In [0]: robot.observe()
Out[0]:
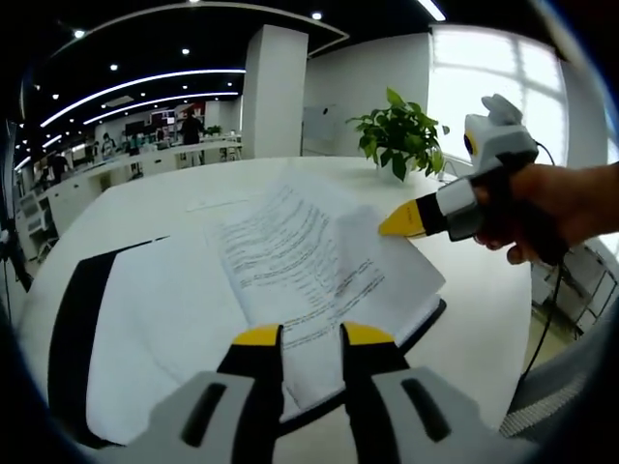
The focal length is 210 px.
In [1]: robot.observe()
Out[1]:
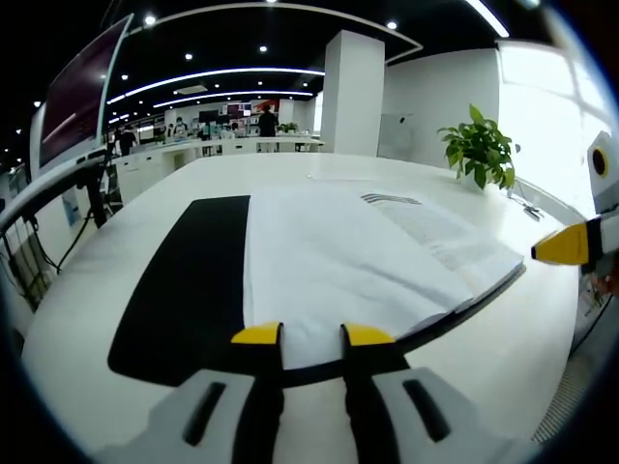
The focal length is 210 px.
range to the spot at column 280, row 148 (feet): 15
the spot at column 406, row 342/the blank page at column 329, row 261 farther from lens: blank page at column 329, row 261
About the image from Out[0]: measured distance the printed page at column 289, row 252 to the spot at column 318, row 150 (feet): 11
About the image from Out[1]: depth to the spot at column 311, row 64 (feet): 12
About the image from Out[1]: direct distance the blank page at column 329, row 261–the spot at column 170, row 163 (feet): 9
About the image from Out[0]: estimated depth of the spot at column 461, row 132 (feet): 5
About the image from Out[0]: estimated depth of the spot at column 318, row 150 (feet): 11
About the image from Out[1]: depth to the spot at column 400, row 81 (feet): 9
